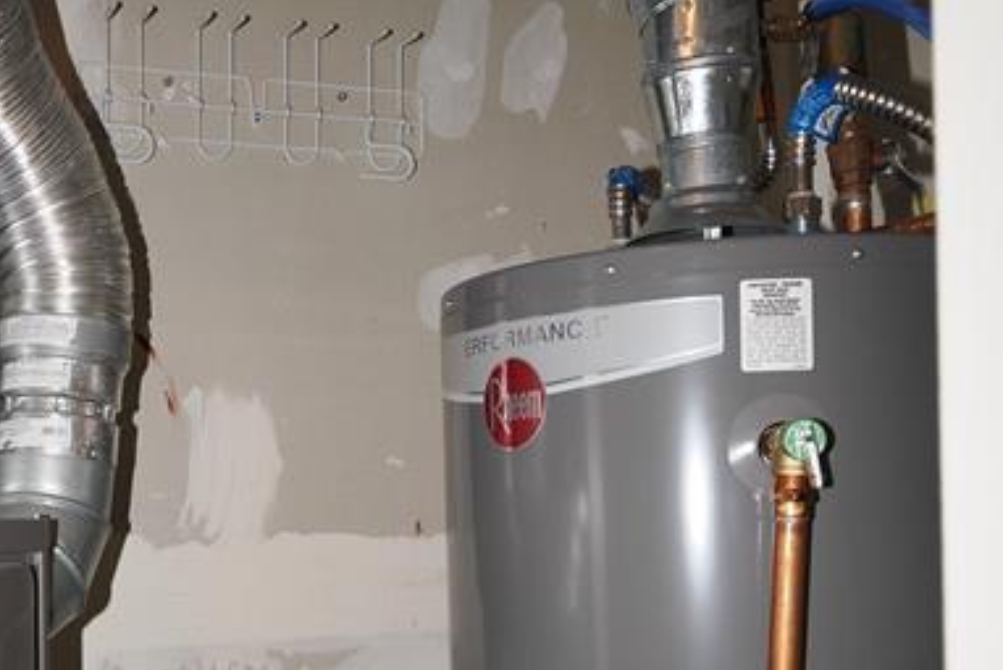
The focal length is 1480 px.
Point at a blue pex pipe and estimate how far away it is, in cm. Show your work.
Position in the image: (873, 3)
Endpoints: (810, 1), (930, 14)
Apparent span = sqrt((930 - 810)^2 + (14 - 1)^2) = 121 px
True span ≈ 11.5 cm
Depth = focal length * true span / apparent span = 1480 * 11.5 / 121 = 140.7 cm
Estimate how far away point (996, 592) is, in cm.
61.6
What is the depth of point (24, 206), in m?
1.408
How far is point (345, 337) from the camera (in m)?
1.678
